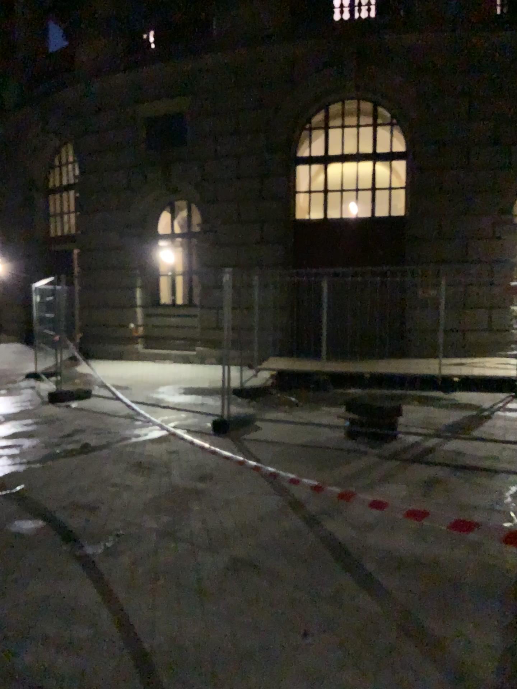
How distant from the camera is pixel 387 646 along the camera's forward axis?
2521 mm

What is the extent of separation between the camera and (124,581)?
3035 millimetres

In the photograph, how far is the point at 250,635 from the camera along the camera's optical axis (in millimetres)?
2576

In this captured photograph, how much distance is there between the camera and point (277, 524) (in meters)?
3.92

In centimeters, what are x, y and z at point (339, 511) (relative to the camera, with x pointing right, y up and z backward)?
(60, -128, -423)

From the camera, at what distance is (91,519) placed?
12.9 ft

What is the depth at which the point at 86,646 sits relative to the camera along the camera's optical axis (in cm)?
246

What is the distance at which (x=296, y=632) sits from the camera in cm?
261

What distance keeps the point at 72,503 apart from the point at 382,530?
2228 millimetres

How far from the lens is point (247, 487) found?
481 cm

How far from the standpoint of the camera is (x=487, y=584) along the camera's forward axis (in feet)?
10.3

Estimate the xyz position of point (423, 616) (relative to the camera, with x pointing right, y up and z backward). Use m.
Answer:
(0.79, -1.34, -2.76)

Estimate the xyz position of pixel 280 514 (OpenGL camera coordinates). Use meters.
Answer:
(0.16, -1.27, -4.13)

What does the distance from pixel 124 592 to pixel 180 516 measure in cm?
110
